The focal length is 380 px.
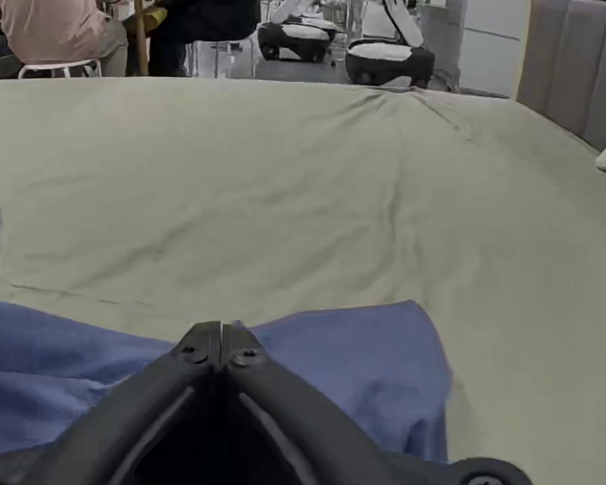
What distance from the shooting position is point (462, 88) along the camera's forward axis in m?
2.701

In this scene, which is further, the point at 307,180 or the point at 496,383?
the point at 307,180

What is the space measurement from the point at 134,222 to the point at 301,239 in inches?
6.76

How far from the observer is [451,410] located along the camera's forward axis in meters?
0.255

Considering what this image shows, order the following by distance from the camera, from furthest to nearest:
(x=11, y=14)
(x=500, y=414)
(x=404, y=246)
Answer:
(x=11, y=14)
(x=404, y=246)
(x=500, y=414)

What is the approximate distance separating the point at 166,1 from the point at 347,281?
6.016 ft

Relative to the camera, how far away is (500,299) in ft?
1.127

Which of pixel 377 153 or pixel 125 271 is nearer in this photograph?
pixel 125 271

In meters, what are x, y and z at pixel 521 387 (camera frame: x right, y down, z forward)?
(0.175, 0.121, 0.269)

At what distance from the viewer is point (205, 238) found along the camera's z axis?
37.0cm

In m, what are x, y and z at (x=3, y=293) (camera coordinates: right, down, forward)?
(-0.251, 0.058, 0.263)

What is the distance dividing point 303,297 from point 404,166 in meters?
0.290

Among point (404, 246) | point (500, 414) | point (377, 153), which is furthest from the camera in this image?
point (377, 153)

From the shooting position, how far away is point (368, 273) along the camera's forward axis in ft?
1.179

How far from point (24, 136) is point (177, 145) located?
0.876 ft

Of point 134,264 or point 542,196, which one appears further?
point 542,196

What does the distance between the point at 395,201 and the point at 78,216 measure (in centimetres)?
36.6

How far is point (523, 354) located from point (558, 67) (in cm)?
90.9

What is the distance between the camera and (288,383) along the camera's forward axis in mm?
85

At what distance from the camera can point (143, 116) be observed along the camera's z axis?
0.585 meters

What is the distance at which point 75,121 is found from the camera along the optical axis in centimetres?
54.4

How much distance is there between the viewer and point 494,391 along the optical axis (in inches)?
10.53

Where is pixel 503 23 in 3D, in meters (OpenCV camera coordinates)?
(1.646, -1.558, 2.426)
